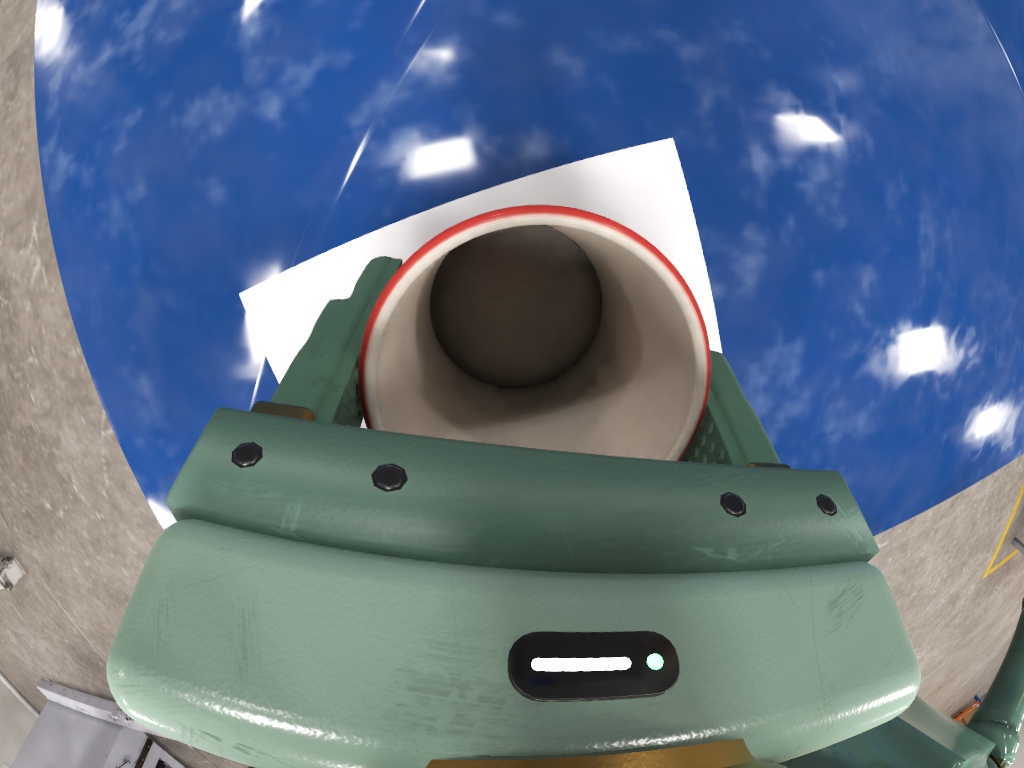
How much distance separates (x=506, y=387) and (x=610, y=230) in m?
0.11

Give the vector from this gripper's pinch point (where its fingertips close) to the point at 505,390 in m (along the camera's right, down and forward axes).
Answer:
(-0.007, 0.029, 0.042)

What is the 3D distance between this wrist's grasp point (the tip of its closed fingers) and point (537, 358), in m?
0.04

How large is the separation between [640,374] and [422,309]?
0.08 m

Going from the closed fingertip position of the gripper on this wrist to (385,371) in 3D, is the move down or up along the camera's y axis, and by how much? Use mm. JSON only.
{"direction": "down", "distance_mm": 23}

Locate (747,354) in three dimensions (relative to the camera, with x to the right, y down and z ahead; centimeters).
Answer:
(13.1, -1.6, 24.1)

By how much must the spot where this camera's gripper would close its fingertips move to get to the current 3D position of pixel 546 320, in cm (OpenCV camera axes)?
(0.9, 0.1, 3.6)

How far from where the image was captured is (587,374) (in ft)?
0.58

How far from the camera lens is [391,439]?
0.07 metres

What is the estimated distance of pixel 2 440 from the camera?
1.04 m

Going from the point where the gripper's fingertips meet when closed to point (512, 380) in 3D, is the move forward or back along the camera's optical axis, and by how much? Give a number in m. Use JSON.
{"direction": "forward", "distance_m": 0.044}

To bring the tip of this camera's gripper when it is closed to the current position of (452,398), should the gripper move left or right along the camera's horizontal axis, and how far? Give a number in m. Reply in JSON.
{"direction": "left", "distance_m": 0.025}

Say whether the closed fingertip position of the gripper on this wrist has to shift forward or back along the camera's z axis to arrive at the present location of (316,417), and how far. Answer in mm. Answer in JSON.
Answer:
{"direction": "back", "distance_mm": 67}

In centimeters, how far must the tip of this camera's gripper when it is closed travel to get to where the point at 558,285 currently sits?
3.5

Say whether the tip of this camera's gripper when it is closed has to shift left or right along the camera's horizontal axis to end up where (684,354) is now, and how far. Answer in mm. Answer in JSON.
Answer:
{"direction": "right", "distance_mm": 36}

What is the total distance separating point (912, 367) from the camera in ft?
0.83

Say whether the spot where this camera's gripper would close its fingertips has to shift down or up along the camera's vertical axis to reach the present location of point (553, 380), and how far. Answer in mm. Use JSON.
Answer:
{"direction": "down", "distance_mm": 25}

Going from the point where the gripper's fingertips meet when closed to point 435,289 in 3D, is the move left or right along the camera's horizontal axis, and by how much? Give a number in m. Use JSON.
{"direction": "left", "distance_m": 0.034}

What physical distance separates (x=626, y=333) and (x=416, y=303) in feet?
0.23

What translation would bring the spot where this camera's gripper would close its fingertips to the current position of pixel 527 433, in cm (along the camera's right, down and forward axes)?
(0.0, 4.3, 1.0)
